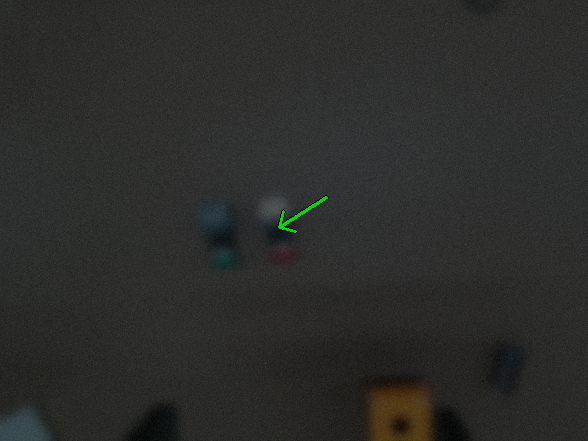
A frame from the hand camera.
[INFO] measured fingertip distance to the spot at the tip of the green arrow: 39 centimetres
